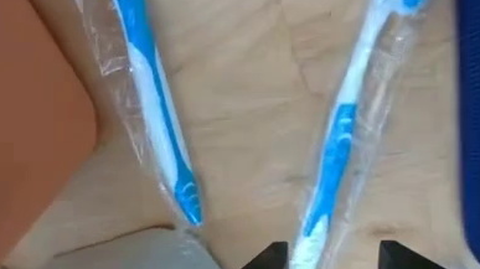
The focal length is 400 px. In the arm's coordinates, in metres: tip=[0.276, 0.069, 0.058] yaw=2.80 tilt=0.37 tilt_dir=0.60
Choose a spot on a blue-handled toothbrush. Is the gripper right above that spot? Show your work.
Blue-handled toothbrush: at (331, 167)
Going straight down, the gripper lands at: (354, 144)
Offset right in the picture: about -0.008 m
Offset up in the picture: about -0.011 m
Picture right, in the arm's axes = (cos(yaw), sin(yaw)) = (cos(2.80), sin(2.80)) = (-0.942, 0.335)
Picture up, in the arm's axes = (-sin(yaw), cos(yaw)) = (-0.335, -0.942)
Move = offset right * picture right + offset up * picture up = -0.008 * (-0.942, 0.335) + (-0.011) * (-0.335, -0.942) = (0.011, 0.008) m
Goal = tip + move = (0.276, 0.069) + (0.011, 0.008) = (0.287, 0.077) m
Length of the move = sqrt(0.011^2 + 0.008^2) = 0.014 m
Lined up (within 0.02 m)? 0.014 < 0.02, so yes
